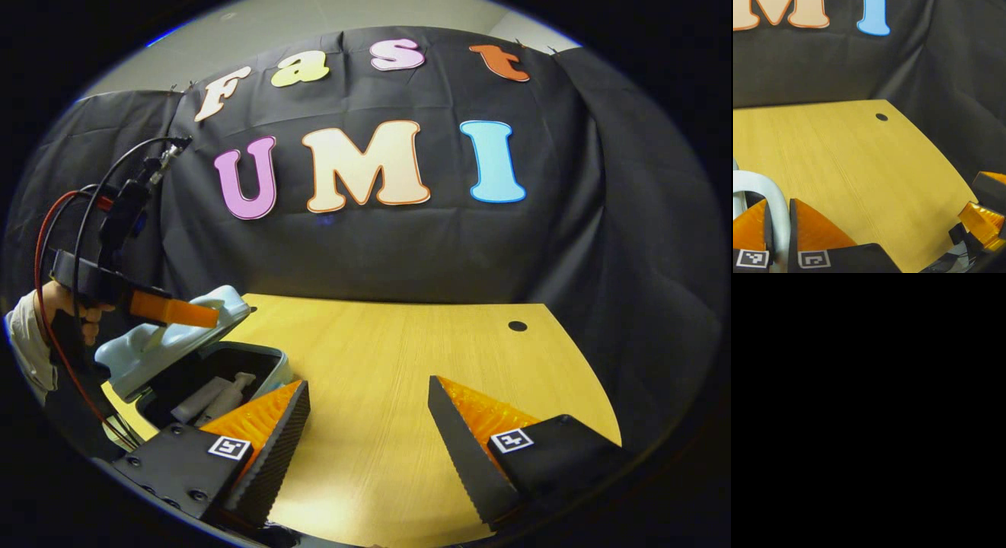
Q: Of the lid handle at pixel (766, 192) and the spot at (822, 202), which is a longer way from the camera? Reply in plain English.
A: From the camera's viewpoint, the farther of the lid handle at pixel (766, 192) and the spot at (822, 202) is the spot at (822, 202).
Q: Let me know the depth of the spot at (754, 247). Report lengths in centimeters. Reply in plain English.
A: In this image, the depth of the spot at (754, 247) is roughly 6.1 centimetres.
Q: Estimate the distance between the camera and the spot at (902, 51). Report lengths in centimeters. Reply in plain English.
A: The distance between the camera and the spot at (902, 51) comes out to 76.8 centimetres.
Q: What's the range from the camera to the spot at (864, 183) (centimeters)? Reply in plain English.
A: Measured from the camera, the spot at (864, 183) is 46.0 centimetres away.
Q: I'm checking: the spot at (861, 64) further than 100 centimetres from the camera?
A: No
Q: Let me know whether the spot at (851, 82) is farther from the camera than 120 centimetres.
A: No
